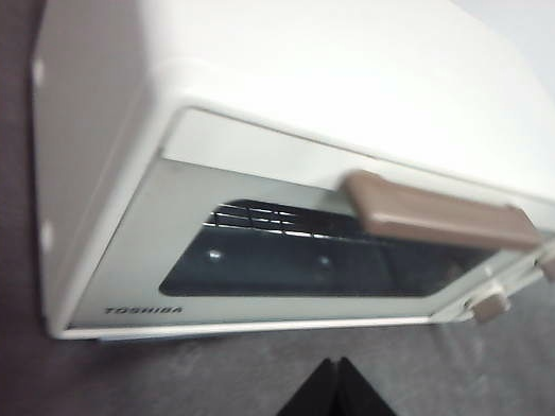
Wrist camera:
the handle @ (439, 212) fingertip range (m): 0.119
